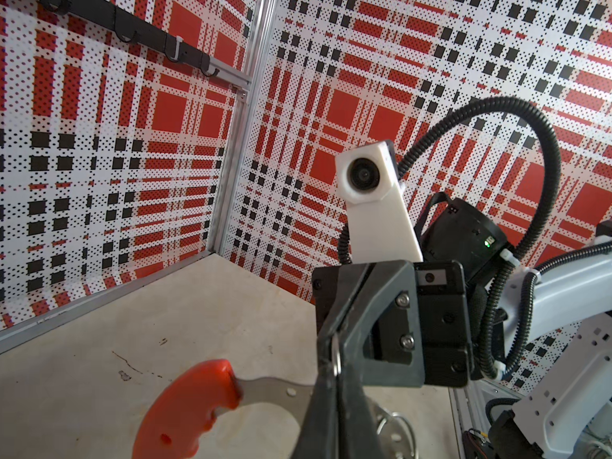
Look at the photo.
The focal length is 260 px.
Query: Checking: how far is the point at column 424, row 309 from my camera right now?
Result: 6.2 in
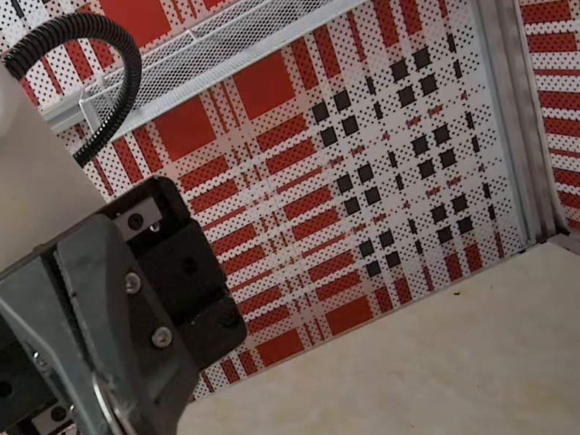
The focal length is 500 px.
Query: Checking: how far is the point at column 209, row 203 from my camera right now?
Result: 27.7 in
